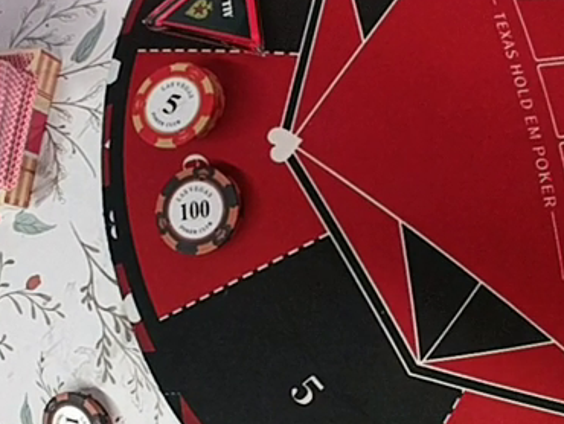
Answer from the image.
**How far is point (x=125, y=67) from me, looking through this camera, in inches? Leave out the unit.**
10.3

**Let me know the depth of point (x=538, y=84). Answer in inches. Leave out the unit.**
8.3

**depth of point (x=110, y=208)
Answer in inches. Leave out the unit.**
9.9

